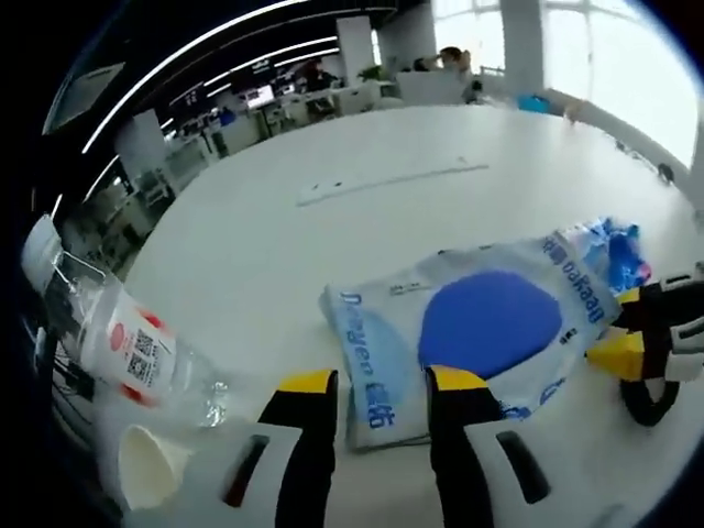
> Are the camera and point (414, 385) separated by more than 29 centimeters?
No
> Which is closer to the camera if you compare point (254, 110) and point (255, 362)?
Point (255, 362)
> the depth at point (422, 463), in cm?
About 9.6 centimeters
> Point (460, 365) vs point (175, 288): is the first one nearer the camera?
Yes
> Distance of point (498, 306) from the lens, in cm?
About 14.3 centimeters
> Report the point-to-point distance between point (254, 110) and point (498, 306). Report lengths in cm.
About 336.4 centimeters
